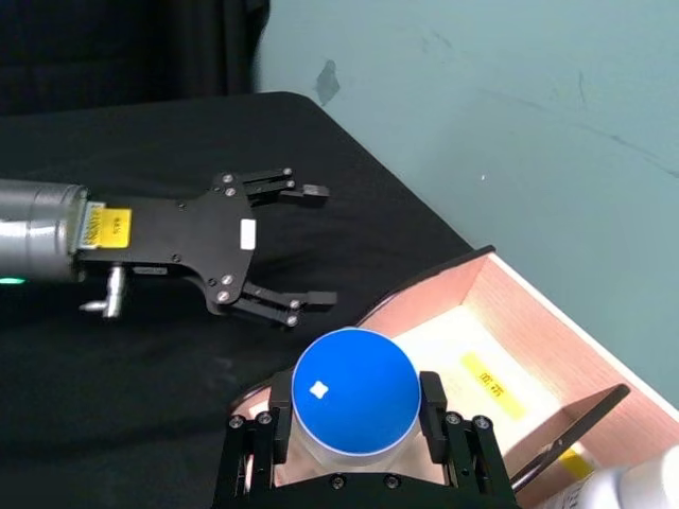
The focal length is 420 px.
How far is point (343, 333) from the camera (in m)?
0.166
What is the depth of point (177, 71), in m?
0.816
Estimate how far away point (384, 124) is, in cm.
59.1
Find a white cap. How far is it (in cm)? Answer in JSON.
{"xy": [649, 487], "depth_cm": 13.4}
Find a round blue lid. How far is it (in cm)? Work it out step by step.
Pixel: (354, 381)
Edges: (292, 391), (419, 391)
Apparent size = 419 - 292 = 127 px
Actual size ~ 4.7 cm
Depth = focal length * actual size / apparent size = 420 * 4.7 / 127 = 15.5 cm
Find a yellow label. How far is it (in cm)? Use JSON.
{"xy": [491, 384], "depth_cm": 26.8}
